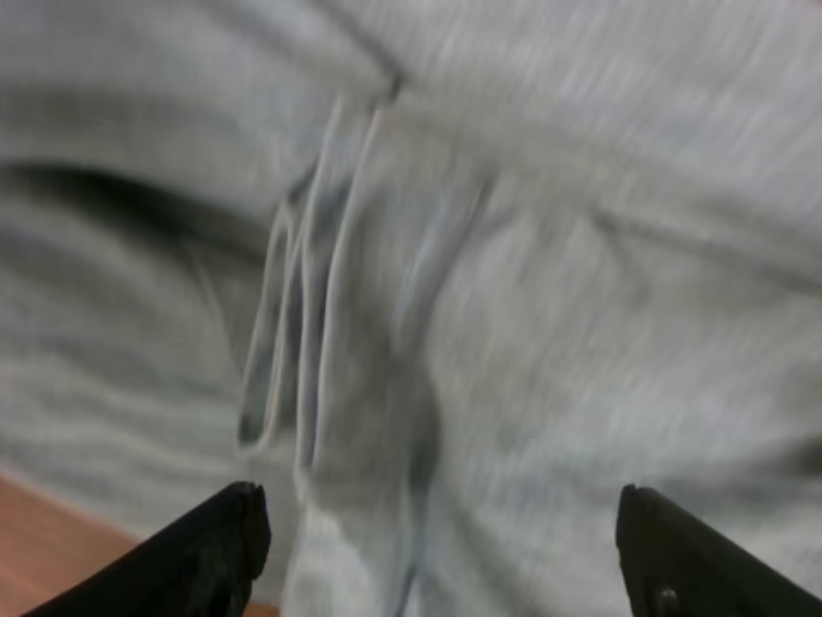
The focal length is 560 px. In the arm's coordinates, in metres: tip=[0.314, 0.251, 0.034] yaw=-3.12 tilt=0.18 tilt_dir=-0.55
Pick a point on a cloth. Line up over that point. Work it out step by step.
Cloth: pixel (619, 257)
Where the gripper would land: (469, 396)
Gap right in the picture ≈ 0.032 m
Gap up in the picture ≈ 0.034 m
Picture right, in the arm's axes = (cos(yaw), sin(yaw)) = (cos(-3.12), sin(-3.12)) = (-1.000, -0.022)
Picture up, in the arm's axes = (-sin(yaw), cos(yaw)) = (0.022, -1.000)
Move = gap right · picture right + gap up · picture up = 0.032 · (-1.000, -0.022) + 0.034 · (0.022, -1.000) = (-0.031, -0.035) m
Target = tip + move = (0.314, 0.251) + (-0.031, -0.035) = (0.283, 0.216) m
Distance to move = √((-0.031)² + (-0.035)²) = 0.047 m
Already lined up (within 0.02 m)? 0.047 ≥ 0.02, so no
